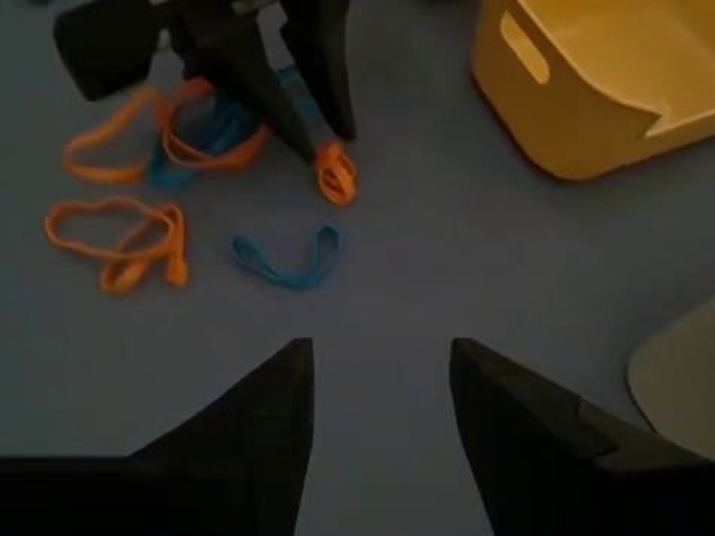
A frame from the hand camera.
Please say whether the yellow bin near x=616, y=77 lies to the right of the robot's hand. Yep.
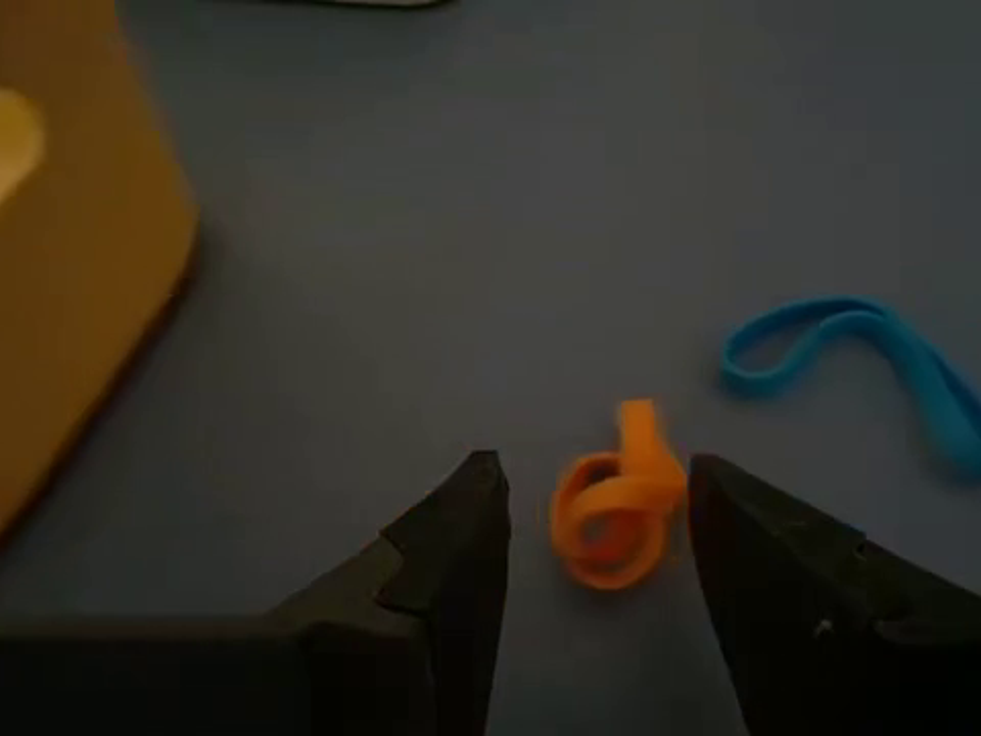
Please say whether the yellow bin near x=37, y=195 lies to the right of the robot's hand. Nope.
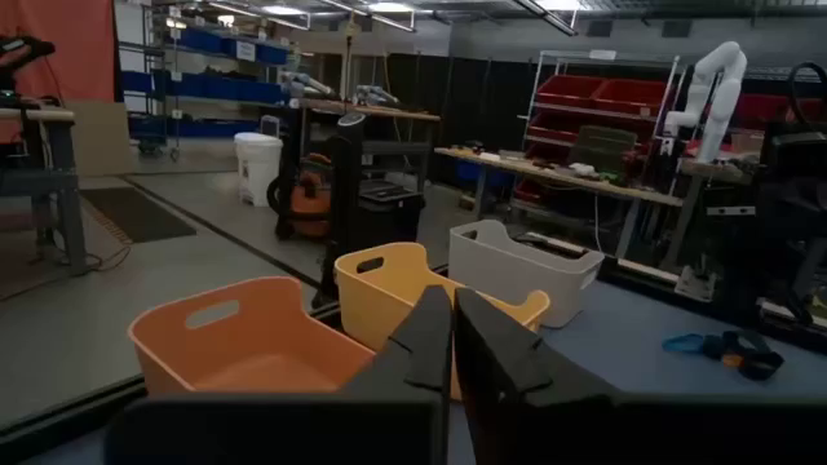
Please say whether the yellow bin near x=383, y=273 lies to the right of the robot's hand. Nope.
